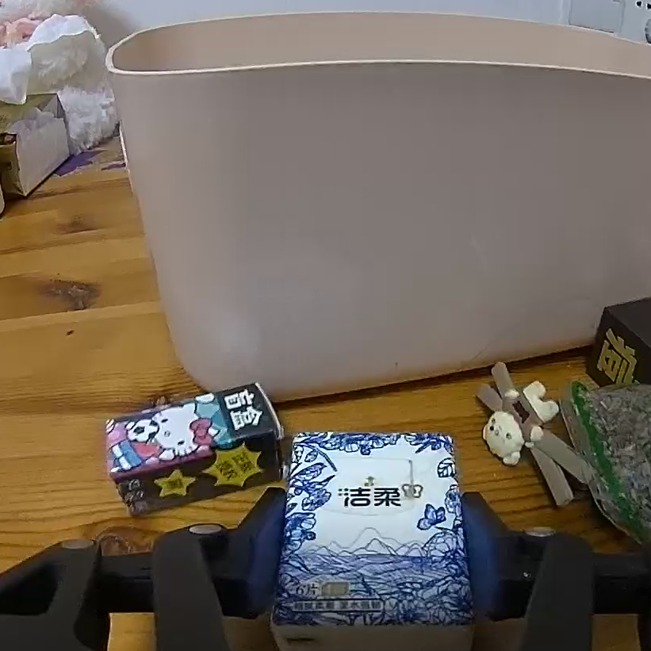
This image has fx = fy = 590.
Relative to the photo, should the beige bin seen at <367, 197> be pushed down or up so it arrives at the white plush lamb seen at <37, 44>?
up
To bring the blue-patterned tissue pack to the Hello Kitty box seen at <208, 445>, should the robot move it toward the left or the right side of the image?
left
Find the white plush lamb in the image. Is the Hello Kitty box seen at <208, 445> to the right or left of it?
right
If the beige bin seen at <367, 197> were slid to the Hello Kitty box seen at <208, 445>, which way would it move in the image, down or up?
down
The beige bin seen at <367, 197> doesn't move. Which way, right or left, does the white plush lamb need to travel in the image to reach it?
right
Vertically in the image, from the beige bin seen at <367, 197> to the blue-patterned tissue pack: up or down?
down
